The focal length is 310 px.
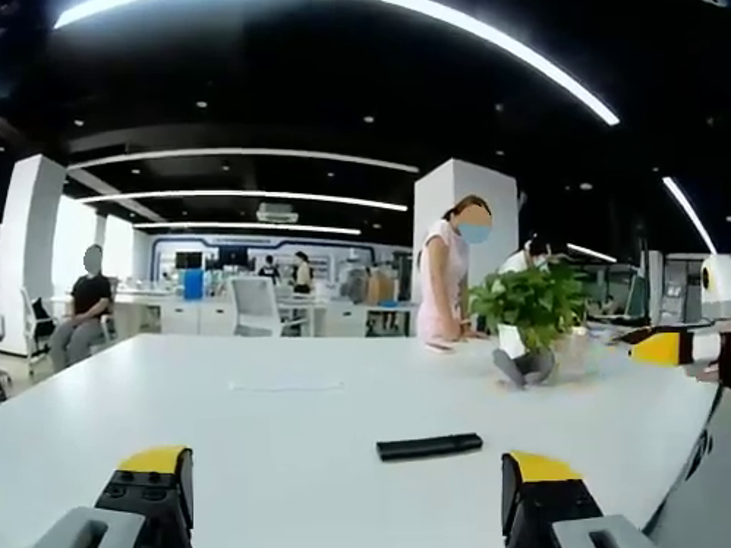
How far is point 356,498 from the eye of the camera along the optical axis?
0.856 feet

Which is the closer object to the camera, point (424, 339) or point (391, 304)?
point (424, 339)

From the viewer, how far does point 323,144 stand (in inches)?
130.38

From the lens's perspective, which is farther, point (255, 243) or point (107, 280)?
point (255, 243)

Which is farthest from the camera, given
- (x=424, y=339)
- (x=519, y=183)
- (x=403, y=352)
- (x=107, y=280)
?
(x=519, y=183)

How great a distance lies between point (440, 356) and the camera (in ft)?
3.119

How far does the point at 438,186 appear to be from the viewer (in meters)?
3.468

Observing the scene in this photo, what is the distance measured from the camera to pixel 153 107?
2.142 m

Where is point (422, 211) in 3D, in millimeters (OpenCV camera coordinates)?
(726, -794, 3840)

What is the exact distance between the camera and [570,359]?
0.665 m

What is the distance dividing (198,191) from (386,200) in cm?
318.6

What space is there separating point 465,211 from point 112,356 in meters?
1.556

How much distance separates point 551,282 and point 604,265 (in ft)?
19.270

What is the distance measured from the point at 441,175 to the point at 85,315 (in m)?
3.841

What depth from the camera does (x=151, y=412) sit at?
384mm

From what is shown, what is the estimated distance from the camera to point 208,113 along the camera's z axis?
247.8cm

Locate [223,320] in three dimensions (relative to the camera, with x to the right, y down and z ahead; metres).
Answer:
(-1.240, 0.389, 2.482)

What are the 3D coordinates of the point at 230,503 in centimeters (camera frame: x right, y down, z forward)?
(-13.4, 22.7, 22.4)

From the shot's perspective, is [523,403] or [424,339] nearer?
[523,403]

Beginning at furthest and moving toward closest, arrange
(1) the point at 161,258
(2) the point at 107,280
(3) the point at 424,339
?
(1) the point at 161,258, (2) the point at 107,280, (3) the point at 424,339

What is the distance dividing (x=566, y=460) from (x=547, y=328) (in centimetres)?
43.9

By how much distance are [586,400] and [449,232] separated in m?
1.009

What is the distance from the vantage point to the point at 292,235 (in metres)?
4.974
